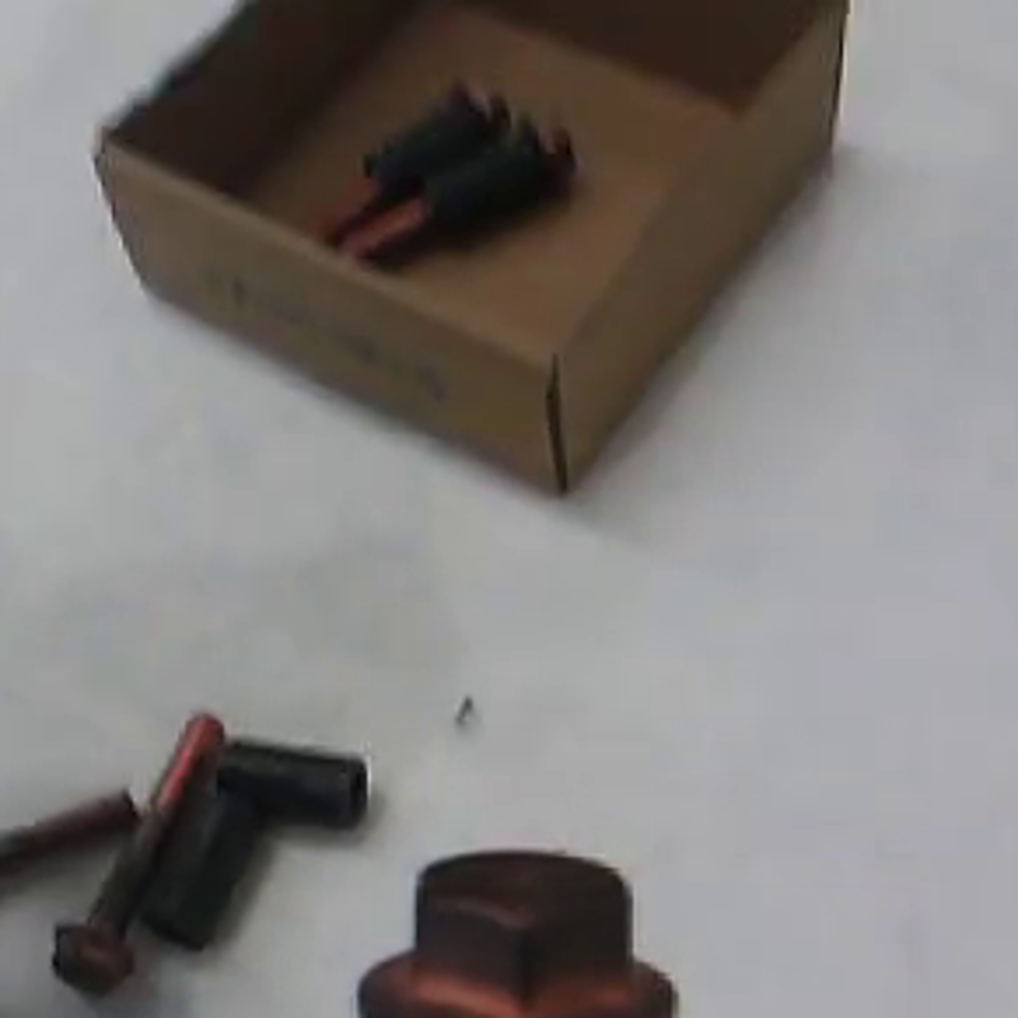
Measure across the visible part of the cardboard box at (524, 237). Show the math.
Physical size ≈ 17.9 cm
Edges: (124, 237), (757, 237)
Apparent size = 757 − 124 = 633 px
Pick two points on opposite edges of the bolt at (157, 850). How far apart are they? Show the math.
Physical size ≈ 6.9 cm
Edges: (74, 985), (226, 741)
Apparent size = √((226 − 74)² + (985 − 741)²) = 287 px
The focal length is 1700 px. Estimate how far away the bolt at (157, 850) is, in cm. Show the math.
Distance from the camera = focal length × physical size ÷ apparent size = 1700 × 6.9 ÷ 287 = 40.9 cm
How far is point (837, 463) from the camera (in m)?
0.461
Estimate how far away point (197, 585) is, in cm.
45.6
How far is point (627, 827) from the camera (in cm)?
41.5
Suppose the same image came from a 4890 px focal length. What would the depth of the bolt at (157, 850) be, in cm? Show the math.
Distance from the camera = focal length × physical size ÷ apparent size = 4890 × 6.9 ÷ 287 = 117.6 cm
